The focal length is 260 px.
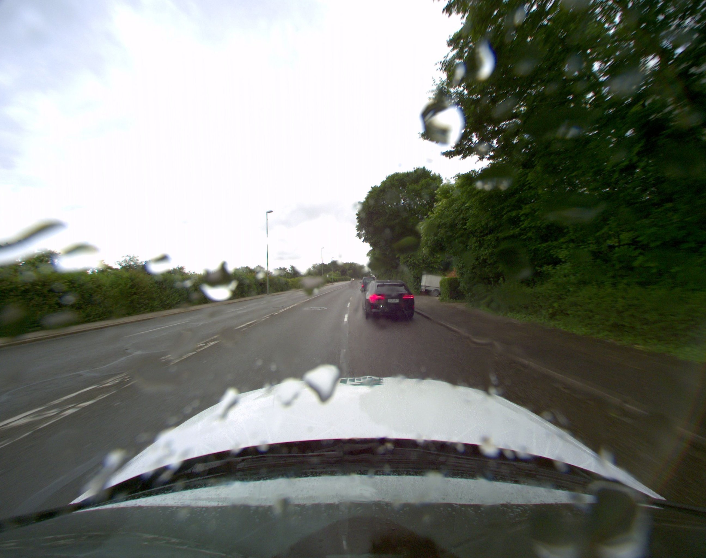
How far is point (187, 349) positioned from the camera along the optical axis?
602cm

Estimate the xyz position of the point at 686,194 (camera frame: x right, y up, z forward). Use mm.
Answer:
(5809, 1452, 4666)

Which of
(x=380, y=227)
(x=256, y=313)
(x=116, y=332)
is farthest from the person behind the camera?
(x=380, y=227)

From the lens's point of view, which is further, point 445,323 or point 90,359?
point 445,323

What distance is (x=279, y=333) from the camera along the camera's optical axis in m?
7.70

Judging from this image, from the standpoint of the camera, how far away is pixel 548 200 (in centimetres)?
656

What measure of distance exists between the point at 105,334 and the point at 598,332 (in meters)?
14.1

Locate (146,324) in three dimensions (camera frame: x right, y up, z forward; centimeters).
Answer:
(-915, -199, 1141)

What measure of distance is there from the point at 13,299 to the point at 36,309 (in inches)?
26.8

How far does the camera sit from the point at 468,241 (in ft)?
34.7

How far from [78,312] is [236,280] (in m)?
16.1

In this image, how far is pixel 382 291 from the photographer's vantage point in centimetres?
924

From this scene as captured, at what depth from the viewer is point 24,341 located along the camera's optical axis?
328 inches

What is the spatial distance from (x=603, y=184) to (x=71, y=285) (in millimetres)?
18761

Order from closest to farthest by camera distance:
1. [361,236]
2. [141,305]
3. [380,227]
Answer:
[141,305] → [380,227] → [361,236]

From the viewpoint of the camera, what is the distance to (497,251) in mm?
9296

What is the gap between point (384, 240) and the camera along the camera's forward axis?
2896cm

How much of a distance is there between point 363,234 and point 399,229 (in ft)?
25.0

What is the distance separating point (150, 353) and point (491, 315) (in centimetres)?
968

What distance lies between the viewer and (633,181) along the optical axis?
4531mm

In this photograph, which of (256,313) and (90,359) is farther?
(256,313)

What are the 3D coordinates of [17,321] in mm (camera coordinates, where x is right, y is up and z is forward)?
(-12282, -1569, 9516)

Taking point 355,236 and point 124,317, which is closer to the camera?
point 124,317
